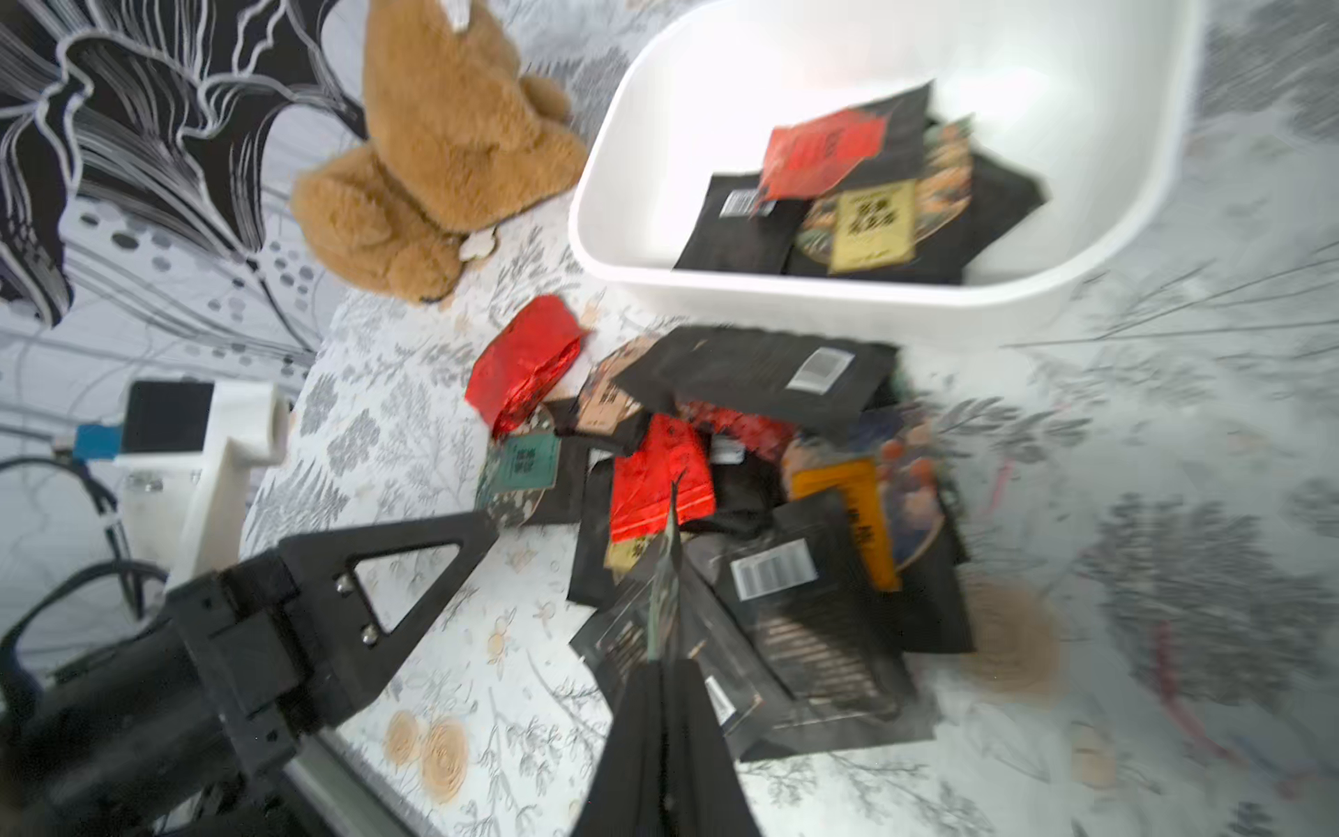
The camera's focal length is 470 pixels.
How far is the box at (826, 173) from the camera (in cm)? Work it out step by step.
Real span ≈ 24.5 cm
Edges: (585, 173), (1180, 173)
Span in the image = 1180 − 585 = 595 px
Distance = focal length × real span ÷ span in the image = 470 × 24.5 ÷ 595 = 19.4 cm
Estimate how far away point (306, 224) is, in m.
0.34
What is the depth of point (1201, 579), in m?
0.15
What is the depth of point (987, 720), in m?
0.17
